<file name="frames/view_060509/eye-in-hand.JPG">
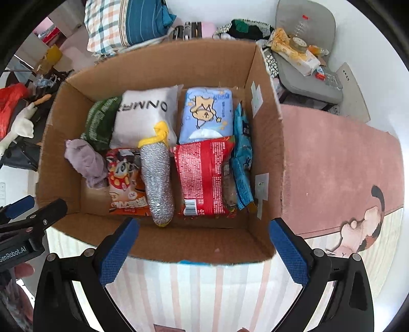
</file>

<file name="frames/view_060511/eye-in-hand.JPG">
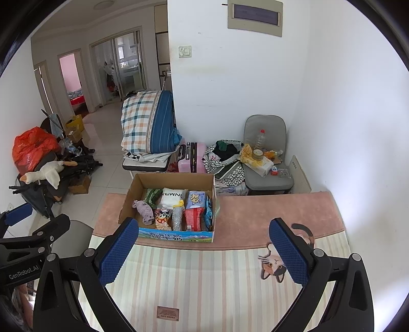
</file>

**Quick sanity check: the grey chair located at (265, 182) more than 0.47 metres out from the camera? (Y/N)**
Y

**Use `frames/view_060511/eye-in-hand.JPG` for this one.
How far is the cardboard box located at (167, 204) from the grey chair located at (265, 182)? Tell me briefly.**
~0.787 metres

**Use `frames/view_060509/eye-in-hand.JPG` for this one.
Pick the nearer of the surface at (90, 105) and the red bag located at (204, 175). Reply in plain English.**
The red bag located at (204, 175), by the look of it.

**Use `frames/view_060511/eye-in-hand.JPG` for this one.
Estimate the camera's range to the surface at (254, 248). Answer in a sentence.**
I'd say 0.511 metres.

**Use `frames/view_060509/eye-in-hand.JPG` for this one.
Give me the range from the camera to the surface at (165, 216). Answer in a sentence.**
I'd say 0.196 metres.

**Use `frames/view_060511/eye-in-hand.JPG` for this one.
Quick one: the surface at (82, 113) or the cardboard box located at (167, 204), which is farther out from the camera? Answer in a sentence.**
It would be the surface at (82, 113).

